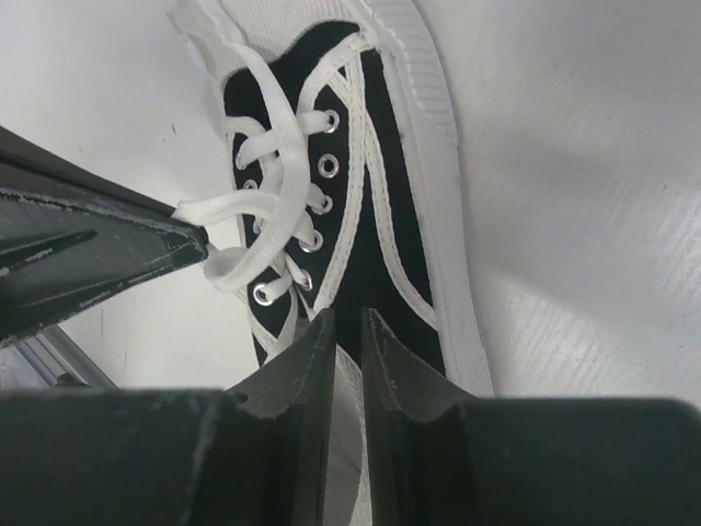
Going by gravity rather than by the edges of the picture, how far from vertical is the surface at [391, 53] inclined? 33 deg
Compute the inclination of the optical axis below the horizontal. 53 deg
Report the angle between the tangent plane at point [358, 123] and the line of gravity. 73 deg
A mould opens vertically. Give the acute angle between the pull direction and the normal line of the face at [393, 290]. 35 deg
